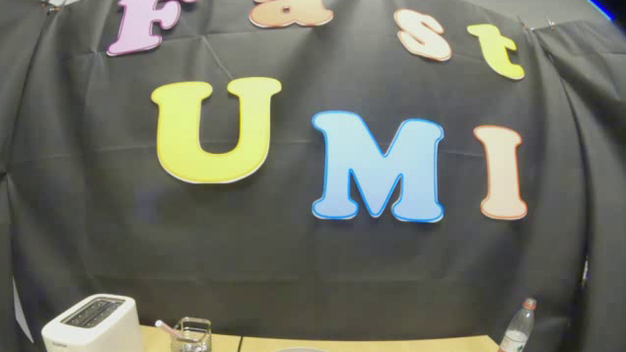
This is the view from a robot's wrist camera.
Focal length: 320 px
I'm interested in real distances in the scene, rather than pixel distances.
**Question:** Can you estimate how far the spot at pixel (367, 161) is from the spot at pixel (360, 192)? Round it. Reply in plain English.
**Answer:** Straight-line distance, the spot at pixel (360, 192) to the spot at pixel (367, 161): 10 centimeters.

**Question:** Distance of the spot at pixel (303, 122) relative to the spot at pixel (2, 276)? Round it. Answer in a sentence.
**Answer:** Taking depth into account, the spot at pixel (2, 276) and the spot at pixel (303, 122) are 105 centimeters apart.

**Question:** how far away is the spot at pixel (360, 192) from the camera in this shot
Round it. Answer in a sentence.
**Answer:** The spot at pixel (360, 192) appears at a camera distance of 86 centimeters.

